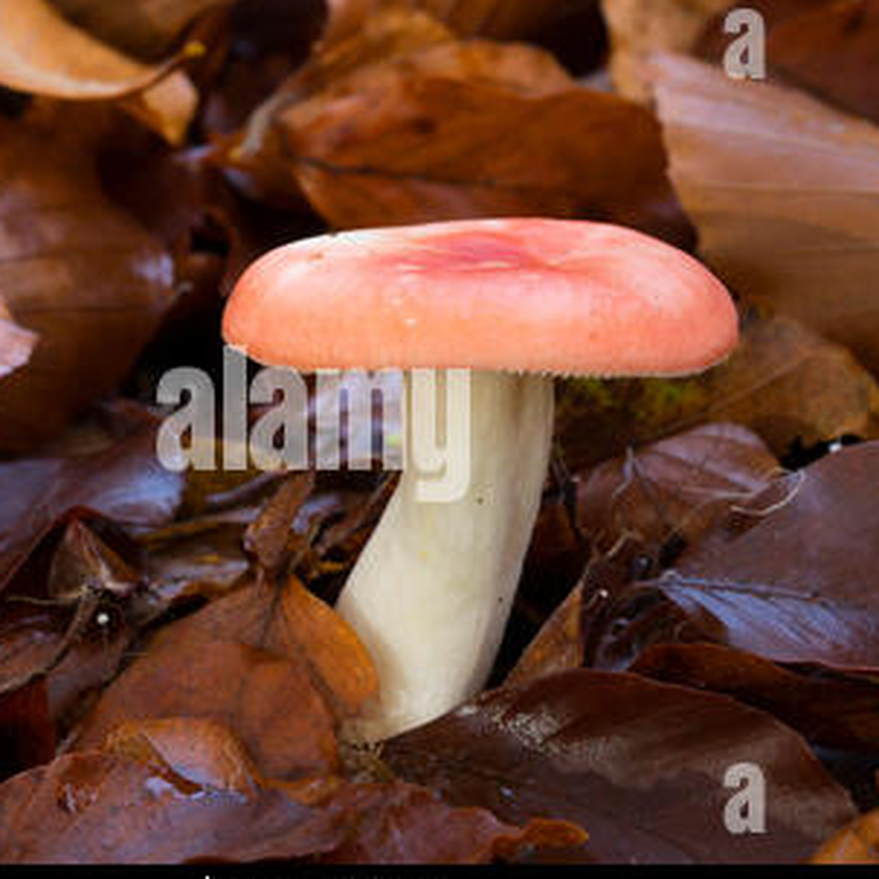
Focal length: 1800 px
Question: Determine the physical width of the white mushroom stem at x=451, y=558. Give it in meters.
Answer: 0.020

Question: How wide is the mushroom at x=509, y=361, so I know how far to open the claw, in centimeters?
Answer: 6.4

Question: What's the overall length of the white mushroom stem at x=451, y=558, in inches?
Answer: 2.1

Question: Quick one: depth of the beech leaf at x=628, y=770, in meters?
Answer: 0.213

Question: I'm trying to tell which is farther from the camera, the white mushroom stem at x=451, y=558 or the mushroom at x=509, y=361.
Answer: white mushroom stem

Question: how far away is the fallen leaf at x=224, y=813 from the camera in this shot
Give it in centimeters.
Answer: 20.6

